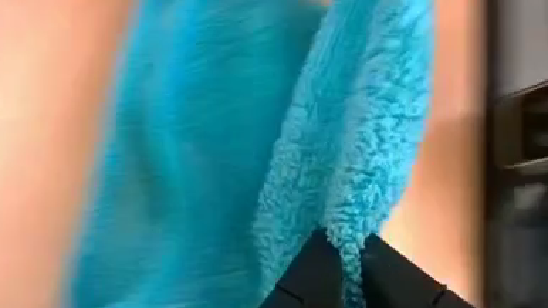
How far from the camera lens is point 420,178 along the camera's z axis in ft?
0.698

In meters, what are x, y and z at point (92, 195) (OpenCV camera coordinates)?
(-0.052, 0.012, 0.135)

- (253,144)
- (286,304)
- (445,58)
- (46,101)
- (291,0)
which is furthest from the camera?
(445,58)

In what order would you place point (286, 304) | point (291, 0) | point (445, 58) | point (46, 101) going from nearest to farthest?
1. point (286, 304)
2. point (46, 101)
3. point (291, 0)
4. point (445, 58)

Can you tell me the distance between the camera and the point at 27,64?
0.136 m

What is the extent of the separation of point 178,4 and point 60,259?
96 millimetres

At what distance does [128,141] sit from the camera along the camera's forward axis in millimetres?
146

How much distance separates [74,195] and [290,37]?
0.106m

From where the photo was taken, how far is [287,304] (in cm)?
6.8

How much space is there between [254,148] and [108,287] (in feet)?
0.222

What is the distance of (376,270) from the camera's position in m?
0.080

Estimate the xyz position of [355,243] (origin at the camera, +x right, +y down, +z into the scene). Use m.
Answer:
(0.017, 0.018, 0.093)

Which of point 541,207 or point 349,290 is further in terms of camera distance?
point 541,207

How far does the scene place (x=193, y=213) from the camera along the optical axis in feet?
0.490

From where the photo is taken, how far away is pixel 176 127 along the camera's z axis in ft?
0.508

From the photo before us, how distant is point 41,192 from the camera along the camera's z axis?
0.128m

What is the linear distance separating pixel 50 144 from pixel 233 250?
0.063m

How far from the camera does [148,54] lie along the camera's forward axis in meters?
0.158

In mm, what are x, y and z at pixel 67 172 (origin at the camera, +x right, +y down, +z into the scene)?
(-58, 5, 133)

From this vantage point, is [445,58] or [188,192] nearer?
[188,192]

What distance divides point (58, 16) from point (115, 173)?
51mm

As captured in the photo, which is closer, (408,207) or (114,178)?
(114,178)
